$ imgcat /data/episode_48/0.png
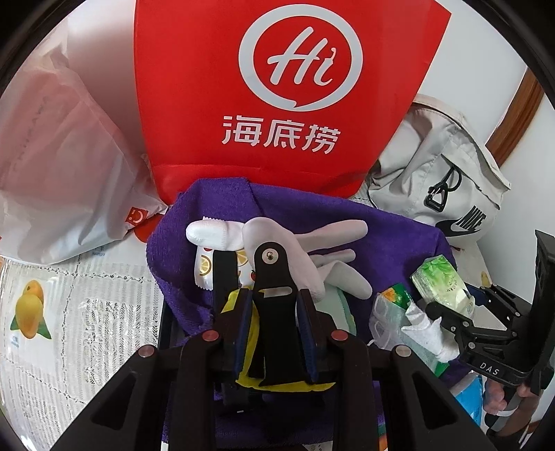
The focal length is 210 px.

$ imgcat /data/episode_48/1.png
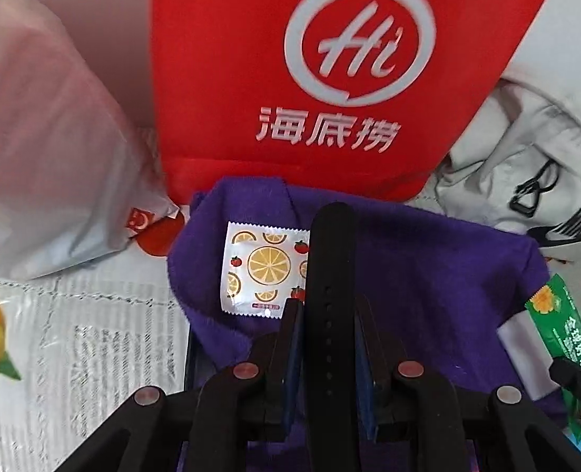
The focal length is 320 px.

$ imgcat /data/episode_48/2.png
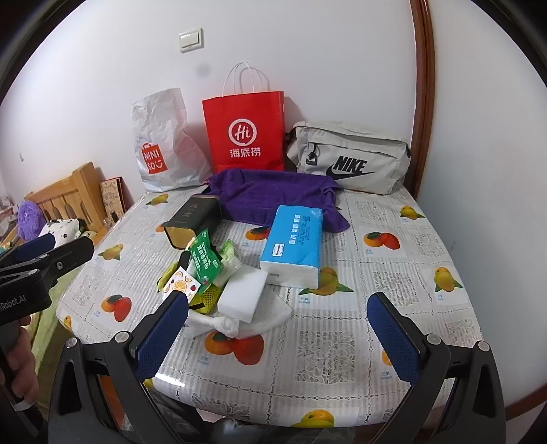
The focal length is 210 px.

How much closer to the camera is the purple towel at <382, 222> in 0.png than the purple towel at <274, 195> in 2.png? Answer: 13.1 inches
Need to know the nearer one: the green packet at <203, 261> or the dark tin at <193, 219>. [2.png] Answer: The green packet
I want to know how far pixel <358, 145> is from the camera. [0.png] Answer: 6.8 inches
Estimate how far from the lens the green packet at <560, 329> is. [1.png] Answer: 6.0 inches
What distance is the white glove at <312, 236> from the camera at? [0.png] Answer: 6.2 inches
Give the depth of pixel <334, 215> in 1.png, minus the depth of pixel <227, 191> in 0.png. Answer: -1.9 inches
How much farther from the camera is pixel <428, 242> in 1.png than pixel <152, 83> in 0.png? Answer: 6.9 inches
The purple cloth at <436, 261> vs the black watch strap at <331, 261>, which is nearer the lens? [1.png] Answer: The black watch strap
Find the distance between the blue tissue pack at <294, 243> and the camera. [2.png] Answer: 12.9 inches
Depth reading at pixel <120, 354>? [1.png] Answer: 7.3 inches
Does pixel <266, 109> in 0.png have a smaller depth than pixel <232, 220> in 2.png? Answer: Yes
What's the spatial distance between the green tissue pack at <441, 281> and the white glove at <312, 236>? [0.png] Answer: 5.9 inches
